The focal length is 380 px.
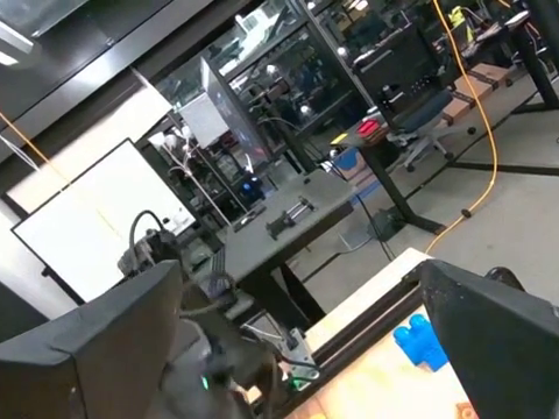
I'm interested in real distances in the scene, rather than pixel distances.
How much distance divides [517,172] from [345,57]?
197.8cm

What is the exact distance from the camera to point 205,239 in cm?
334.2

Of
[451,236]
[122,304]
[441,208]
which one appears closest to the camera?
[122,304]

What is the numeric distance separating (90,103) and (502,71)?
4.132 meters

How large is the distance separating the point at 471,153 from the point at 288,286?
2.268m

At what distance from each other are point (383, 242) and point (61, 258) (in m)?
2.611

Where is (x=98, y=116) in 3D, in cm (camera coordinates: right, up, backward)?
(-163.0, 83.3, -335.5)

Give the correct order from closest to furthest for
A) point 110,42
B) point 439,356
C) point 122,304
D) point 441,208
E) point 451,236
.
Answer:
point 122,304, point 439,356, point 451,236, point 441,208, point 110,42

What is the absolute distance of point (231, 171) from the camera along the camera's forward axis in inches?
138.43

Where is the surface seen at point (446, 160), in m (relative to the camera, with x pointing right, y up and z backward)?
(1.425, 0.423, -3.258)

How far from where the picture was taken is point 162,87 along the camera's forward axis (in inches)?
138.19

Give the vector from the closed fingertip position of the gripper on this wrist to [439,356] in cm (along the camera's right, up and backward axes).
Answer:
(23.1, -20.2, -45.9)

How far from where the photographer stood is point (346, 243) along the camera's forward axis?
125.04 inches

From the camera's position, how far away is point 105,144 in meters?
3.382

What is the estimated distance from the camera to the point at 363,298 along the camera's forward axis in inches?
32.87

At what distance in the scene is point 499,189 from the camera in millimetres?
2416

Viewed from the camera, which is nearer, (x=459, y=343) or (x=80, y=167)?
(x=459, y=343)

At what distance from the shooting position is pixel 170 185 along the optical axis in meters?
3.263

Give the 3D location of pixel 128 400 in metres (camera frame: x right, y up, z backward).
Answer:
(-0.031, -0.039, -0.076)

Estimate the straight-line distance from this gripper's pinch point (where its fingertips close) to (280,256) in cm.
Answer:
94.3

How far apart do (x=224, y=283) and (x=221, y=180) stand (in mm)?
2431

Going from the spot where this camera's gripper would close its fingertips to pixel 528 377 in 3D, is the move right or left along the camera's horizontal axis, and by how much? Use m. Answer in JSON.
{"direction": "right", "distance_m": 0.037}

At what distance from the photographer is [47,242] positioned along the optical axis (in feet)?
10.062

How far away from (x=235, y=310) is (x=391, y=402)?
592 millimetres

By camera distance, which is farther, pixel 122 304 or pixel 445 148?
pixel 445 148

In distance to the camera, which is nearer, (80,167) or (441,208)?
(441,208)

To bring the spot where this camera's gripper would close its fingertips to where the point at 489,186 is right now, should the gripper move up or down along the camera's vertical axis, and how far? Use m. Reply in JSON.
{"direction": "up", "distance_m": 0.168}
